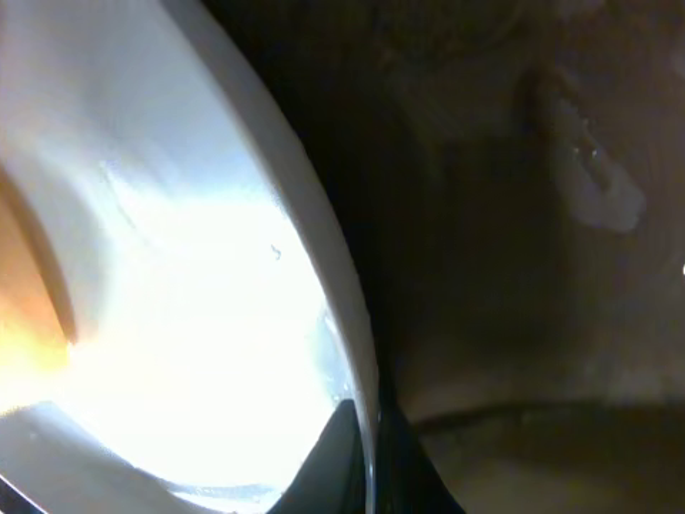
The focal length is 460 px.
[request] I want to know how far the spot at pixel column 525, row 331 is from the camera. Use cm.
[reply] The camera is separated from the spot at pixel column 525, row 331 by 7.8cm.
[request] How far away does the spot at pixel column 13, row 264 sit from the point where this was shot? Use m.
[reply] The spot at pixel column 13, row 264 has a depth from the camera of 0.126m.
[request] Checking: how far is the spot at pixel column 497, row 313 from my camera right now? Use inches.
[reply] The estimated depth of the spot at pixel column 497, row 313 from the camera is 3.1in.
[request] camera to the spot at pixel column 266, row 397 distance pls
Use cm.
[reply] The spot at pixel column 266, row 397 is at a depth of 11.3cm.
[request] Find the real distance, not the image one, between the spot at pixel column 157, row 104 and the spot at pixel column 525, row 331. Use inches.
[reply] The spot at pixel column 525, row 331 lies at a distance from the spot at pixel column 157, row 104 of about 3.1in.
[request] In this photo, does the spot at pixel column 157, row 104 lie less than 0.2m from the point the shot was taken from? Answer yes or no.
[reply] Yes
